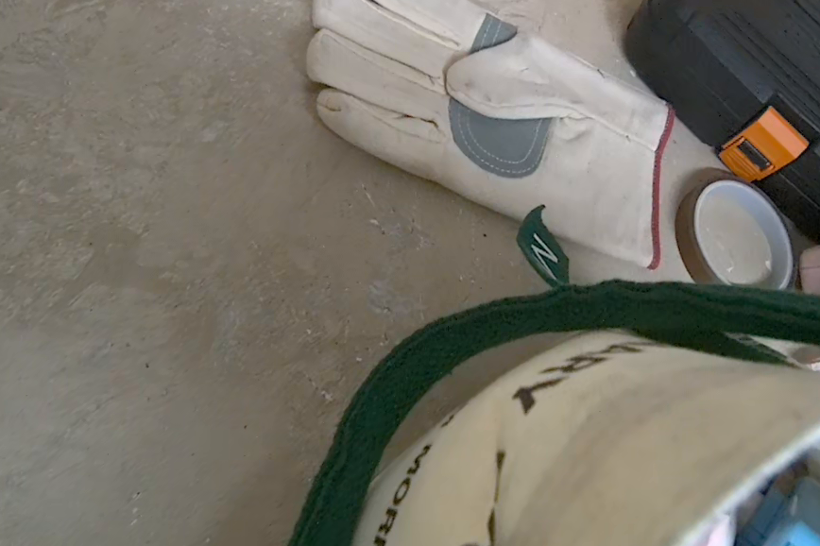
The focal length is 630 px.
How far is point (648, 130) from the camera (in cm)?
44.1
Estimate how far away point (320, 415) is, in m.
0.302
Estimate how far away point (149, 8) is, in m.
0.345
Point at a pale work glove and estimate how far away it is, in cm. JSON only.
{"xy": [472, 105], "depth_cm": 38.9}
